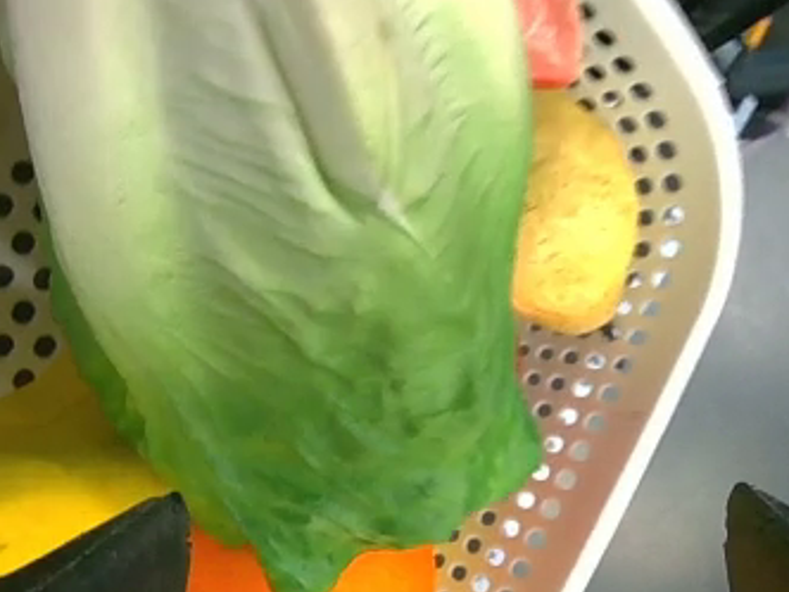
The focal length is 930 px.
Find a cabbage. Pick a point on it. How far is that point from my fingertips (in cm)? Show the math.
Where the fingertips would meet: at (454, 517), depth ~ 14.9 cm
Cabbage: at (288, 210), depth ~ 15.4 cm
Ahead = object depth - fingertip depth = 15.4 - 14.9 = 0.5 cm
Right of the fingertips ~ -2.8 cm
Down from the fingertips ~ -5.0 cm
Straight-line distance = sqrt(ahead**2 + right**2 + down**2) = sqrt(0.5**2 + (-2.8)**2 + (-5.0)**2) = 5.8 cm
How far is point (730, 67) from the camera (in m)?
0.432
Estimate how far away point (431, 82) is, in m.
0.157
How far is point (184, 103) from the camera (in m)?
0.144
